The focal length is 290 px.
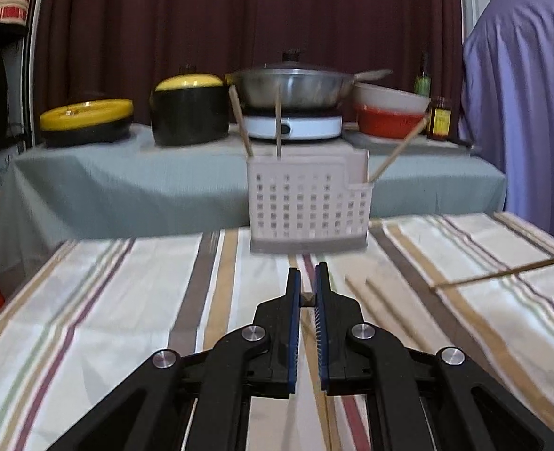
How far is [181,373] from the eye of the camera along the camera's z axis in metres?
0.069

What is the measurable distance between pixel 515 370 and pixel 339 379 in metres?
0.275

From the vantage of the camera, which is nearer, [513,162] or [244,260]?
[244,260]

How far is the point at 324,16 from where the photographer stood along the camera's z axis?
2.768ft

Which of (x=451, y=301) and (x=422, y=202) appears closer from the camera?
(x=451, y=301)

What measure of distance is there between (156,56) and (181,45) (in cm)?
10.4

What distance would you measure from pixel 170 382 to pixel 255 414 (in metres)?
0.179

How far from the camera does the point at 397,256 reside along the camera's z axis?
41.9 centimetres

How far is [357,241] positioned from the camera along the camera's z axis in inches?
17.39

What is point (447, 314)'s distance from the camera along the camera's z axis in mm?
289

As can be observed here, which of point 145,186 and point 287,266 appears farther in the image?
point 145,186

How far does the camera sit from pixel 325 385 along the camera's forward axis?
0.228ft

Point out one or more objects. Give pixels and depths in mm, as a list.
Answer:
- white perforated holder [308,206]: 409 mm
- pan [298,85]: 543 mm

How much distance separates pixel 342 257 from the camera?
0.427 m

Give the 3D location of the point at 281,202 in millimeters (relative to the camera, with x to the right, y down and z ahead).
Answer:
(7, -32, 408)

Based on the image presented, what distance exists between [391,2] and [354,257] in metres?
1.048

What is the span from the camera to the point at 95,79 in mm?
860

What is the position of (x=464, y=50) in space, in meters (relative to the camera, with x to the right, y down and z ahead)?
(0.690, -0.649, 0.762)
